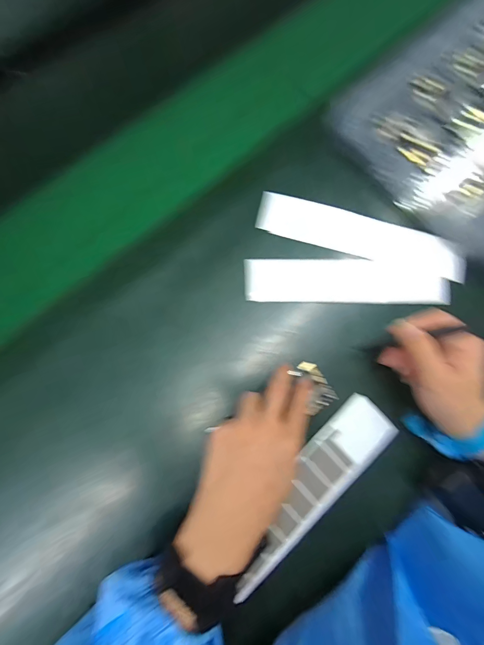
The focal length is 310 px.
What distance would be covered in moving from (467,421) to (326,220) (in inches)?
9.65

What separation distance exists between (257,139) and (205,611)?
517 millimetres

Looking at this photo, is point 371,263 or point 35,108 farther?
point 35,108

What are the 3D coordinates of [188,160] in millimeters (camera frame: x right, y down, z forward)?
(-74, -223, 424)

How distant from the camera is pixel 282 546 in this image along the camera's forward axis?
28.5 cm

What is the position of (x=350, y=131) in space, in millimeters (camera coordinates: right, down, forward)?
(131, -230, 370)

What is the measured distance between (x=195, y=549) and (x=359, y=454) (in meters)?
0.180

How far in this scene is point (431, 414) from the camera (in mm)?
285

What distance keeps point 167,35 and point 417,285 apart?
0.768 m

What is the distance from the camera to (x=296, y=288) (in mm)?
346

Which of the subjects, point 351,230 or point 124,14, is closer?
point 351,230

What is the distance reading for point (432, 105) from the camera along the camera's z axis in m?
0.375

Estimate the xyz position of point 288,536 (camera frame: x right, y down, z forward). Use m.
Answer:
(0.043, 0.201, 0.288)

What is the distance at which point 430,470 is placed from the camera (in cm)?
29.4

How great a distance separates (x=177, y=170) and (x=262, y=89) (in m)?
0.155

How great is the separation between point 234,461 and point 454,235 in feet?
1.136

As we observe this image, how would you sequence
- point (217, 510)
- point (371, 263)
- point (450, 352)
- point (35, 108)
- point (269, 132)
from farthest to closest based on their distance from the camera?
point (35, 108) → point (269, 132) → point (371, 263) → point (450, 352) → point (217, 510)

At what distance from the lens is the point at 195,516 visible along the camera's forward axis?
22.2 centimetres

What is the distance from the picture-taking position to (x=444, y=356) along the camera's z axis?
0.267m

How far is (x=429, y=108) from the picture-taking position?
37.4 centimetres

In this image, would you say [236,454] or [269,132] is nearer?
[236,454]

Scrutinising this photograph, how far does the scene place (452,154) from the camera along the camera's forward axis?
0.352 m

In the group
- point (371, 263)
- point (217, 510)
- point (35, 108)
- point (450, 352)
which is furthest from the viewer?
point (35, 108)
